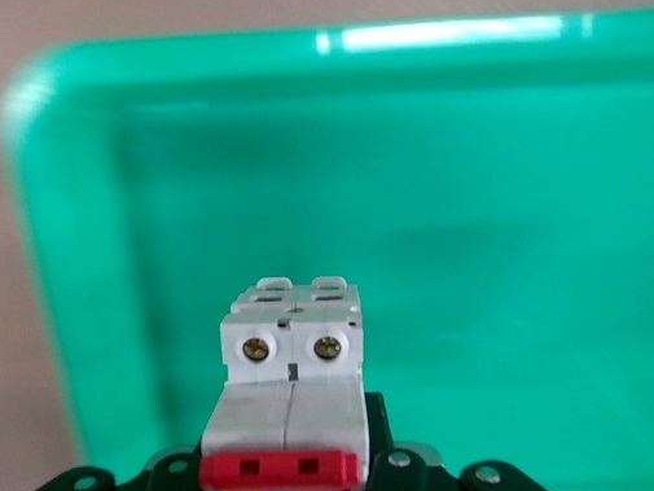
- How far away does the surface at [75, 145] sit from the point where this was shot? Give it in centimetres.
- 19.3 centimetres
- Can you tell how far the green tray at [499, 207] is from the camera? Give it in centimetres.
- 20.9 centimetres
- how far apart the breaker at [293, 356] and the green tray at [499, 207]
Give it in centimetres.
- 12.2 centimetres
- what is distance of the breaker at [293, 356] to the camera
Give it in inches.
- 5.0 inches
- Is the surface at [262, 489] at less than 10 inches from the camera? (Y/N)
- Y
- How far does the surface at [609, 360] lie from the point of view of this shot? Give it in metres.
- 0.229 metres
